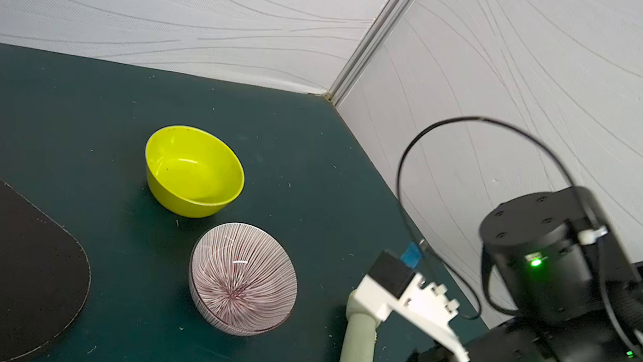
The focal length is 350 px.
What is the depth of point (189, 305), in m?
0.348
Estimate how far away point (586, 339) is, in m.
0.199
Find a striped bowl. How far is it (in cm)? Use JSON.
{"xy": [242, 274], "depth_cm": 38.6}
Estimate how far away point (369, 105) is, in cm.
83.9
